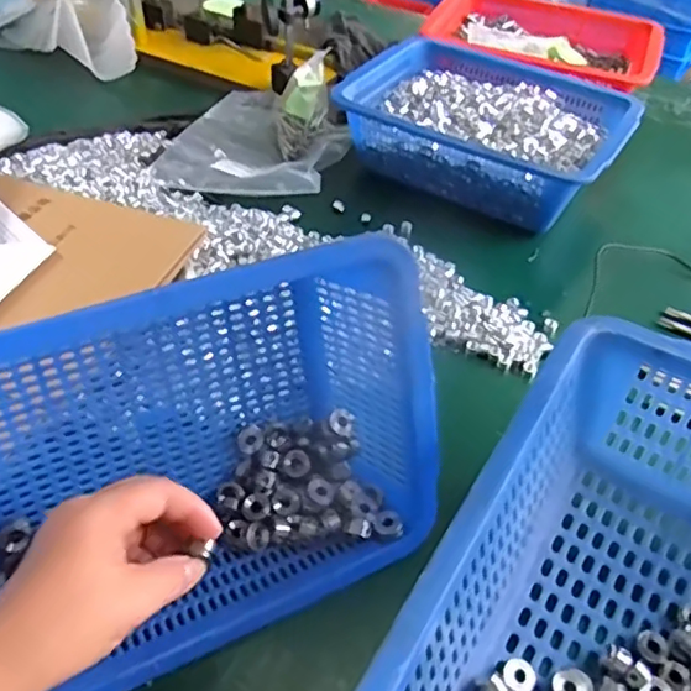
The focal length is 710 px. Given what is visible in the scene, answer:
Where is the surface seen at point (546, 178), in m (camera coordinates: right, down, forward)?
(0.209, -0.173, 0.732)

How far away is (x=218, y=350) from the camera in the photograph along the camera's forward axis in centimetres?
47.9

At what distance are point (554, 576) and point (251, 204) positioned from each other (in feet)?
1.622

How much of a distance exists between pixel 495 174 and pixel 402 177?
0.401ft

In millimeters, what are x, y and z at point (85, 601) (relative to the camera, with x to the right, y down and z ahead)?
(-120, 119, 327)

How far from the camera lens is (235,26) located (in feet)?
3.400

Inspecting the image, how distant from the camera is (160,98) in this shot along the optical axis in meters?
1.053

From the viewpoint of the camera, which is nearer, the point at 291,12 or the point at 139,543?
the point at 139,543

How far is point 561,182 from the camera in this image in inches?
28.47

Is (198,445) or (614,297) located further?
(614,297)

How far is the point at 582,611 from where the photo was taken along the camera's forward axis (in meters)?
0.469

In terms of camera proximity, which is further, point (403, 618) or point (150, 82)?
point (150, 82)

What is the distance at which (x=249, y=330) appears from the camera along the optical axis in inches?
19.02

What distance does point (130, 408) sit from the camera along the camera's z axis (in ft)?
1.528

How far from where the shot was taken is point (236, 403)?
49.9 cm

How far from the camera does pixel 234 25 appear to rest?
103.8 cm

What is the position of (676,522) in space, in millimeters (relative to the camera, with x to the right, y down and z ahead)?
(236, 126, 506)

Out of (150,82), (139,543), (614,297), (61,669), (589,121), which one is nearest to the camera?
(61,669)

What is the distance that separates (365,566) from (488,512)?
0.120 m

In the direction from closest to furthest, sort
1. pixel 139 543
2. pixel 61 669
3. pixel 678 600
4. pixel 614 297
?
pixel 61 669, pixel 139 543, pixel 678 600, pixel 614 297

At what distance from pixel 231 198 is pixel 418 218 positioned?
23.2 cm

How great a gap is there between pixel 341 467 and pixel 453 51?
2.068 feet

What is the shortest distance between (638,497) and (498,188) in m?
0.374
